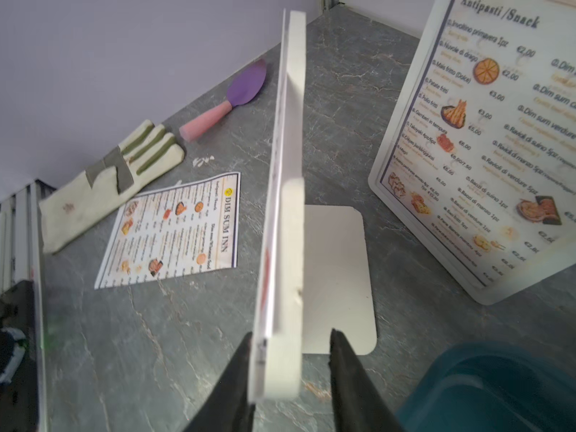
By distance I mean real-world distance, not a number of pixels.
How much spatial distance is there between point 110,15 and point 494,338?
63.9cm

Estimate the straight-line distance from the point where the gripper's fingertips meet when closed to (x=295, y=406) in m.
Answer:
0.173

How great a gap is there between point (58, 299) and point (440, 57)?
0.513 m

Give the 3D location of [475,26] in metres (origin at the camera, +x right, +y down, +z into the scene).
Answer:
(0.122, -0.115, 0.152)

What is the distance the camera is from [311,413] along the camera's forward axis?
22.1cm

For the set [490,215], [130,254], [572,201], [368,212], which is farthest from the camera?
[130,254]

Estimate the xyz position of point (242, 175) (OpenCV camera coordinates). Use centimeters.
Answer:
(-6.8, -5.7, 36.6)

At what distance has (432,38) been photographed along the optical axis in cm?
17.7

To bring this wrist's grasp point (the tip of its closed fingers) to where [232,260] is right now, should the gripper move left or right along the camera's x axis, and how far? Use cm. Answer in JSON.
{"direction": "left", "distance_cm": 7.1}

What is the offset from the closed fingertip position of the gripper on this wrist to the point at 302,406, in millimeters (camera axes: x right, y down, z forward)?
(11, 114, 128)

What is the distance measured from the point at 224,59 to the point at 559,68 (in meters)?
0.526

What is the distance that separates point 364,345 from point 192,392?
0.589ft

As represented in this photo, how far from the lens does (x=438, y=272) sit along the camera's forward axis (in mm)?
248

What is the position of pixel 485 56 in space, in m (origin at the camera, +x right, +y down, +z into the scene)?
(0.130, -0.097, 0.154)

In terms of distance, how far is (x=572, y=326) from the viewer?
0.674 feet

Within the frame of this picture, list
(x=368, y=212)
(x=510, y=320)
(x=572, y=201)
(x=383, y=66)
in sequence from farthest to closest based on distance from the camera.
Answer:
(x=383, y=66) → (x=368, y=212) → (x=510, y=320) → (x=572, y=201)

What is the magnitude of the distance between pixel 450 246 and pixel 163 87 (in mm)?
542

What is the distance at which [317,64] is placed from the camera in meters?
0.445

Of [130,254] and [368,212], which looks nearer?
[368,212]

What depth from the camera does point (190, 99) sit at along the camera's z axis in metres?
0.516

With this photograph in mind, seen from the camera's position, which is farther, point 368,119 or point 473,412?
point 368,119

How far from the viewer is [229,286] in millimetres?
293

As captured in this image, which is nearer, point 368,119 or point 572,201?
point 572,201

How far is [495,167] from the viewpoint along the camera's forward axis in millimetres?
173

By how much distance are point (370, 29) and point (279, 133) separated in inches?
20.34

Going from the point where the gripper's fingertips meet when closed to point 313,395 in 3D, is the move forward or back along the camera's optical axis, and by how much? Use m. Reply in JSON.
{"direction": "forward", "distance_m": 0.129}

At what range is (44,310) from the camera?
34.1 cm
